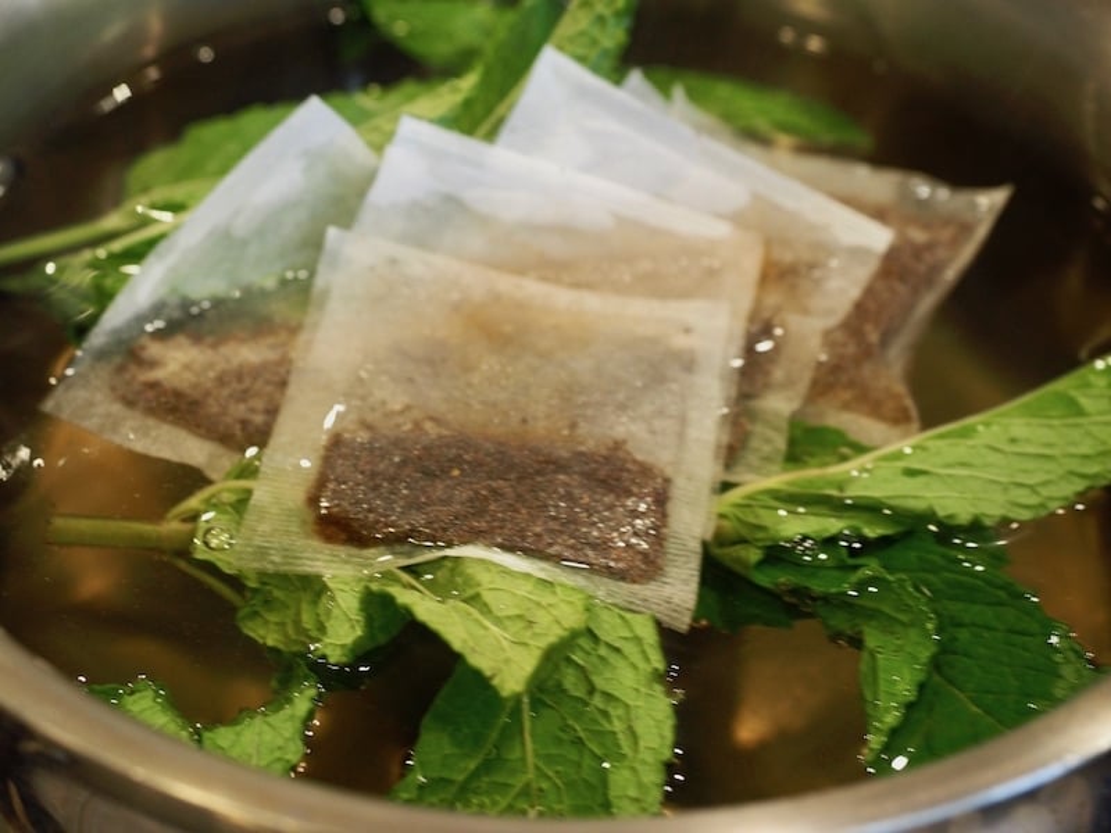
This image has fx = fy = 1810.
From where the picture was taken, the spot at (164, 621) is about 0.241 m away.
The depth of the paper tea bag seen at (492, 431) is 0.250 m.
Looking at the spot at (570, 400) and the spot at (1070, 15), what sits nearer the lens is the spot at (570, 400).
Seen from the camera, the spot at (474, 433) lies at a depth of 0.249 m.
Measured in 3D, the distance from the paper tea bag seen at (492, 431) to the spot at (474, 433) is 0.003 m.
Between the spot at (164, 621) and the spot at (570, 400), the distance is 0.063 m.
